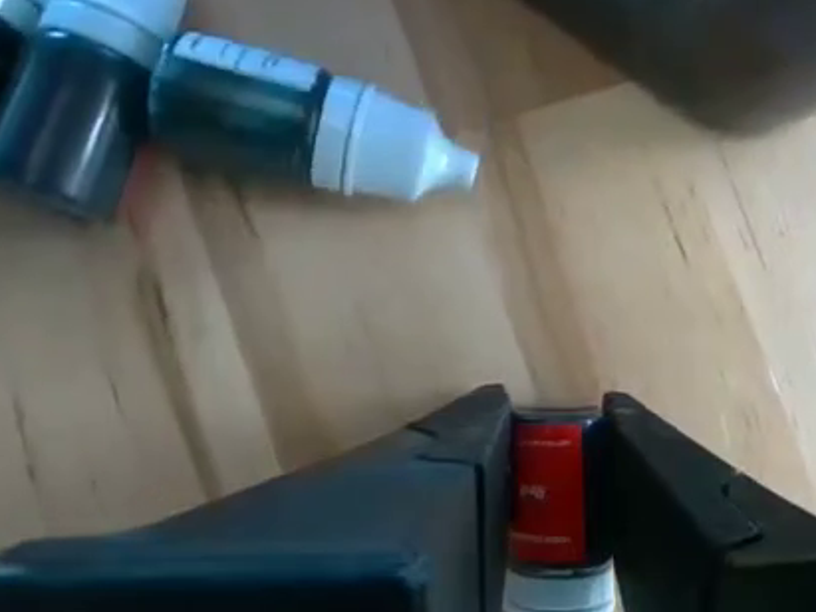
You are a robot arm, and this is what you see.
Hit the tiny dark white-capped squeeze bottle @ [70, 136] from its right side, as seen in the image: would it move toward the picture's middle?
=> No
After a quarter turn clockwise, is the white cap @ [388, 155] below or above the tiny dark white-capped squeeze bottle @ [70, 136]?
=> Below
